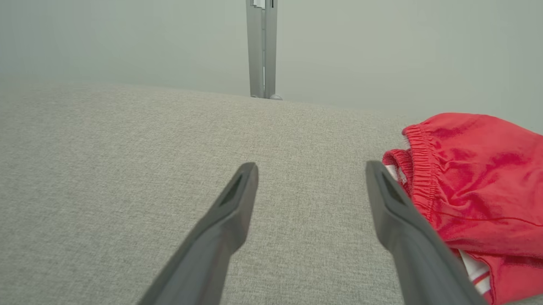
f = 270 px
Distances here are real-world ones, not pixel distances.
The direct distance between point column 347, row 242 and point column 444, row 83 works out to 54.3 cm.
By my estimate, point column 307, row 39 is 57.3 cm from the camera.
The depth of point column 444, row 83 is 57.4 cm.
The camera is separated from point column 347, row 242 by 21.4 cm.
The z-distance from the camera to point column 368, row 16 is 52.6 cm.
